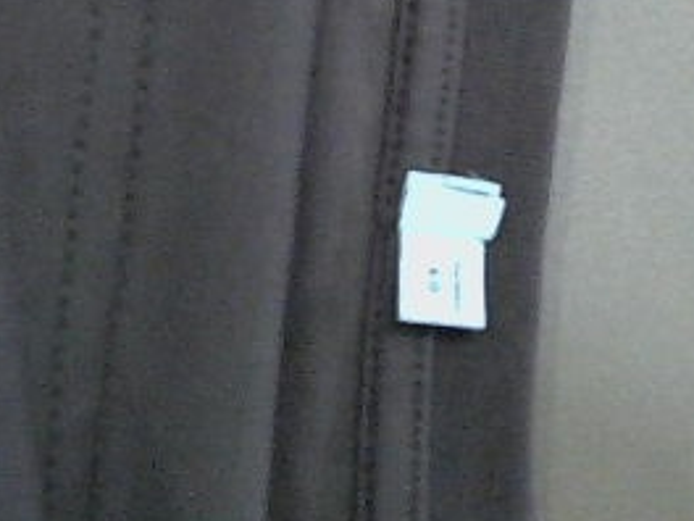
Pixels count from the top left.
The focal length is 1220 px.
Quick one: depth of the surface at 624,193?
6 in
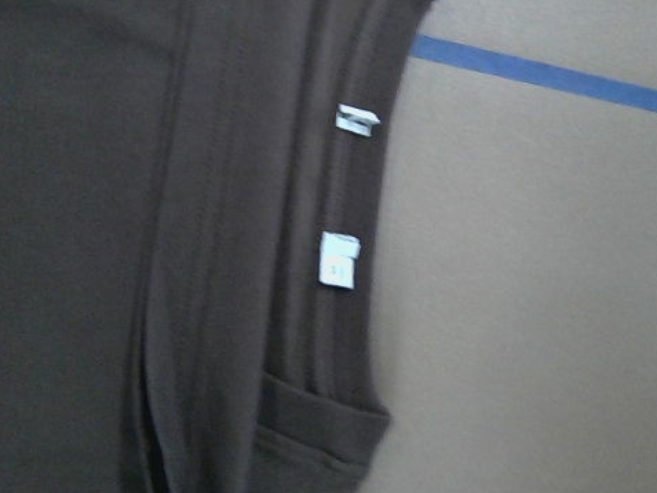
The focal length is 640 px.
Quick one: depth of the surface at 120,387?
8 in
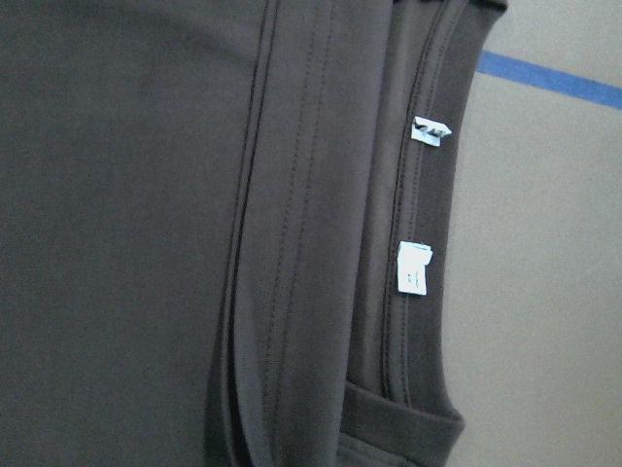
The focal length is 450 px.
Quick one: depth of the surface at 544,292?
7 in
